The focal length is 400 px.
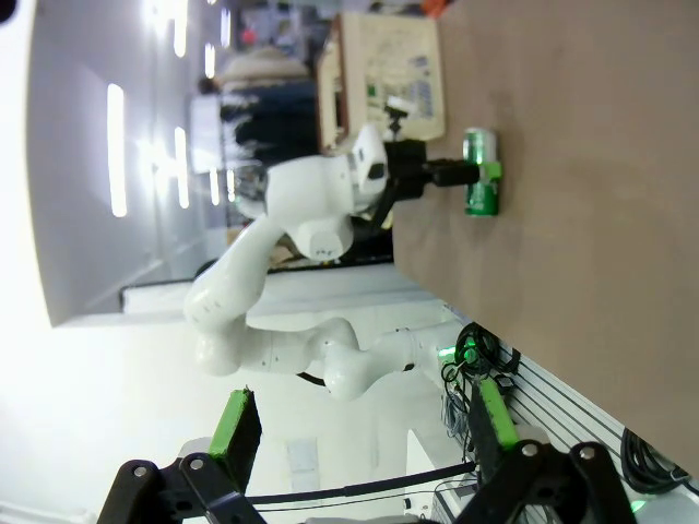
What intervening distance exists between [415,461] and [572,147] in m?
1.023

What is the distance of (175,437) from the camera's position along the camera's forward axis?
1644mm

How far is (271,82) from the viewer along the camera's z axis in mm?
1545

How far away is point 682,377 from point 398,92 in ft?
2.090

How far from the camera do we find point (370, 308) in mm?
1659

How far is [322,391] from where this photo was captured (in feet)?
5.515

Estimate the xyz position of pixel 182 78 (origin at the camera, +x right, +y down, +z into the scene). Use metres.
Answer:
(-1.269, -1.464, 2.618)

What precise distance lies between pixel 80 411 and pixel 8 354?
1.644 feet

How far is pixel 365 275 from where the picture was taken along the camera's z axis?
1869 millimetres

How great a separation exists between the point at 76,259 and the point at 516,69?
79.96 inches

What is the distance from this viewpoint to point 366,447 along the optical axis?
1.767 meters

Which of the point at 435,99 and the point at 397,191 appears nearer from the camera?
the point at 397,191

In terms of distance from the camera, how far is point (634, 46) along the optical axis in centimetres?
27.4

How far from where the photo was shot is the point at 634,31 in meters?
0.268

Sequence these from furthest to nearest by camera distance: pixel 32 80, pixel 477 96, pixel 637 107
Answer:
pixel 32 80
pixel 477 96
pixel 637 107

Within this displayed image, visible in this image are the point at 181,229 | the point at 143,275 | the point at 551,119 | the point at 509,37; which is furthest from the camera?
the point at 181,229

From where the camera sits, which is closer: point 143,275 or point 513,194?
point 513,194

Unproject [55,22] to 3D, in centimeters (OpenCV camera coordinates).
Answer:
(-178.3, -150.2, 158.4)

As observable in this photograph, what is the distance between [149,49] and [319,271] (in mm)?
2331

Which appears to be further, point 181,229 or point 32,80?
point 181,229

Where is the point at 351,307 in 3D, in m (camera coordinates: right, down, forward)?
(0.007, 0.155, 1.670)

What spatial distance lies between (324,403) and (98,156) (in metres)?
1.850

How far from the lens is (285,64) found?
1726mm
